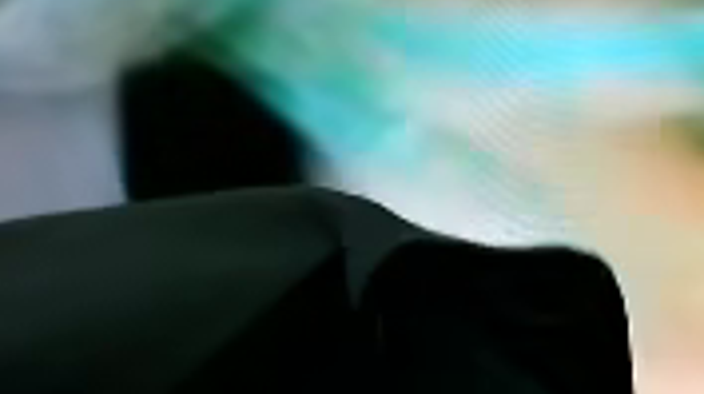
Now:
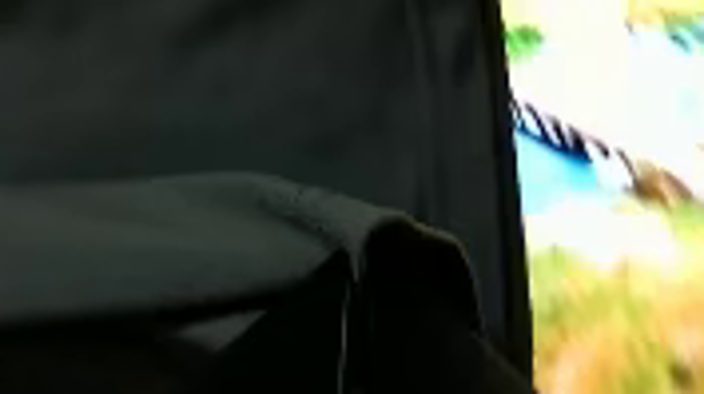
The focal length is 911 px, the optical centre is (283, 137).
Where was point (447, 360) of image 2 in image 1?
on the gripper
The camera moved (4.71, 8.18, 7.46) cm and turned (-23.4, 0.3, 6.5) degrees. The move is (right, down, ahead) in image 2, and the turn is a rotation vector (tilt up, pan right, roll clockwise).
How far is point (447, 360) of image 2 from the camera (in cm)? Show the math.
Match in image 1: it moves with the camera, so can't triangulate
Depth ≈ 11.9 cm
